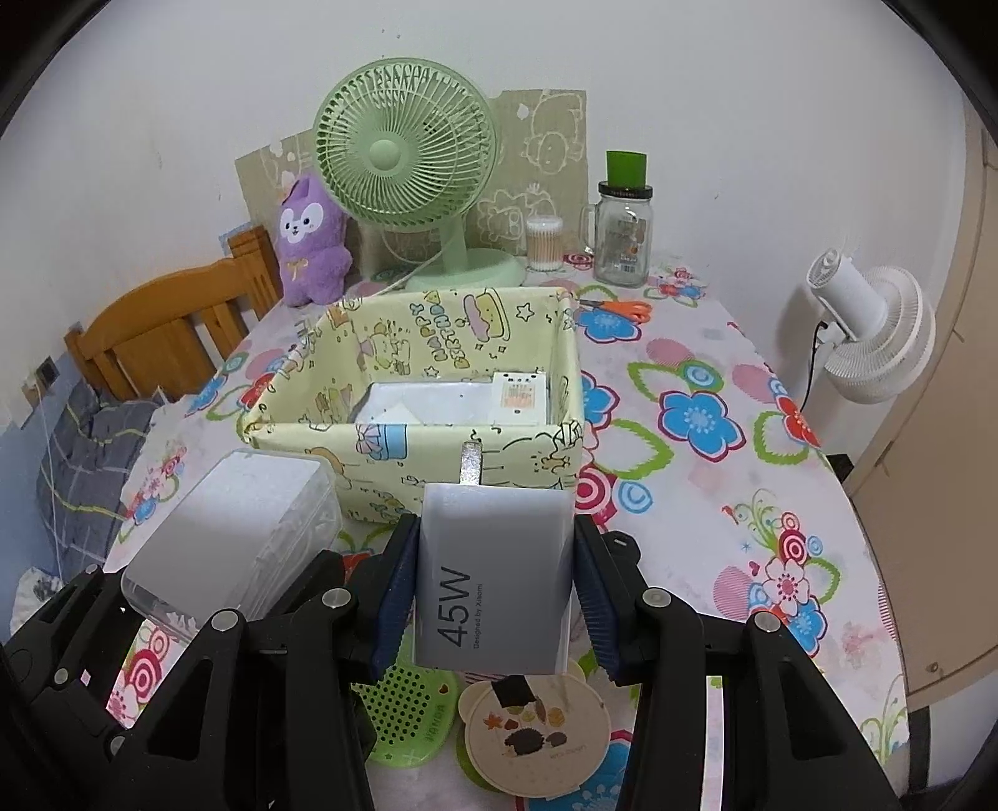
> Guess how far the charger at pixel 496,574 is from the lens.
10.1 centimetres
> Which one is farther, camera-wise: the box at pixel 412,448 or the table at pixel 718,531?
the table
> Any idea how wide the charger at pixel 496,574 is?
4.4 centimetres
